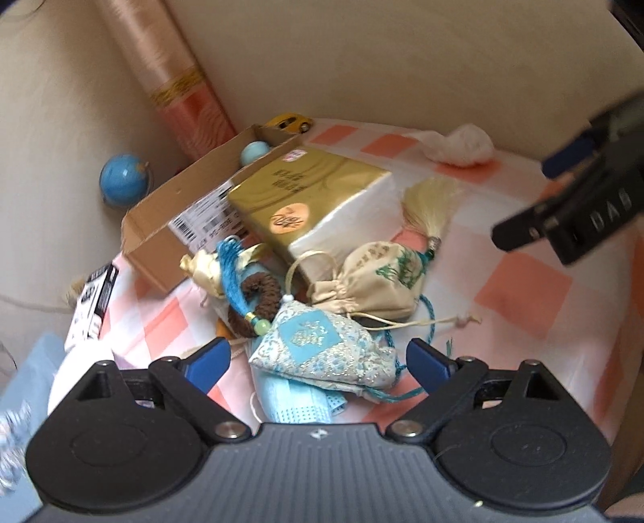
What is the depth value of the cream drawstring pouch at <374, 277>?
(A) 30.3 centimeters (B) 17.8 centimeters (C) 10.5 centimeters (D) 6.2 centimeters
B
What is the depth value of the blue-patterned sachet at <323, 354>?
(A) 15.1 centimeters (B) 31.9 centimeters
A
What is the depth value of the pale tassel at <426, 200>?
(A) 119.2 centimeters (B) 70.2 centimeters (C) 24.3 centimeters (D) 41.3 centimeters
C
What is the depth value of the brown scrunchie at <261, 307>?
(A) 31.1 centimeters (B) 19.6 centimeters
B
